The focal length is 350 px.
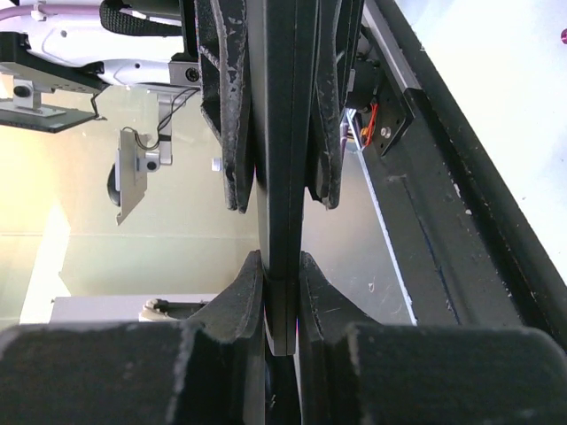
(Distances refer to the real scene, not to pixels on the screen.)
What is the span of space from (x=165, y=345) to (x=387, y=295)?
0.428 meters

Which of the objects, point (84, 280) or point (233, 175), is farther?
point (84, 280)

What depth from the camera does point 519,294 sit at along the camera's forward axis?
0.264 metres

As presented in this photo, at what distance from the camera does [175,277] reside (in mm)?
1469

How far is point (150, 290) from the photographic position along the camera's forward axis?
4.779 feet

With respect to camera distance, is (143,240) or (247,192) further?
(143,240)

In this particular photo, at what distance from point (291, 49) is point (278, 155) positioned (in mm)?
24

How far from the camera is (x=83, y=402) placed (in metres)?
0.030

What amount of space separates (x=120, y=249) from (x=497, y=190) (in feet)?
4.600

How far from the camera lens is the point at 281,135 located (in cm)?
8.2

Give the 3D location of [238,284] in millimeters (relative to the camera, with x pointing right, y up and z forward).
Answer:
(-14, -20, 100)

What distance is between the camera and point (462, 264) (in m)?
0.312

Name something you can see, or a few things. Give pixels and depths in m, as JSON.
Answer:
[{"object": "remote control", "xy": [281, 132], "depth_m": 0.081}]

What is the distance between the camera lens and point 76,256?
1.358 metres

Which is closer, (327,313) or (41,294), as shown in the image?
(327,313)

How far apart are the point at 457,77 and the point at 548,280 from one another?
20.0cm

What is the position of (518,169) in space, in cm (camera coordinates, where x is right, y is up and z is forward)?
(17.9, 3.5, 26.6)

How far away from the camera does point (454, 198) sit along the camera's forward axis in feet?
1.069
